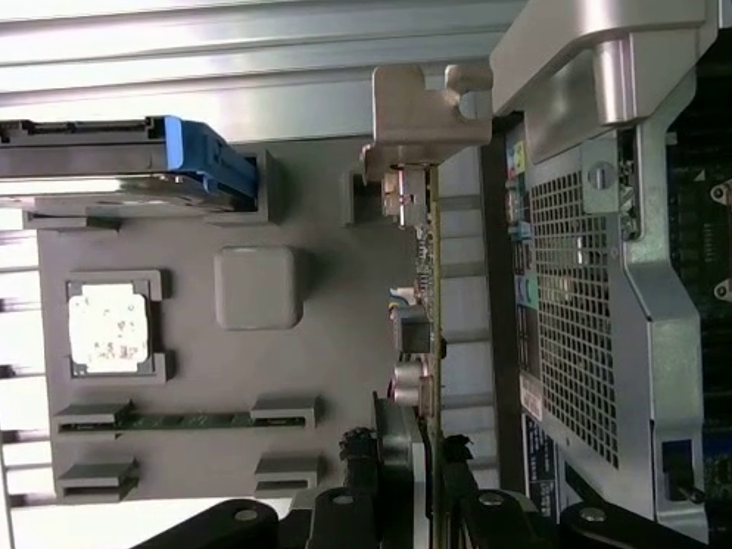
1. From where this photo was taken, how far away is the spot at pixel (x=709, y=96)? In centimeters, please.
Approx. 31.7 centimeters.
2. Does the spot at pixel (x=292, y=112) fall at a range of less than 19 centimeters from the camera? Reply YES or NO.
NO.
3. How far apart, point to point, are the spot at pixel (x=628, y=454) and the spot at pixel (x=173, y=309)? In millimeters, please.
Approx. 252 millimeters.
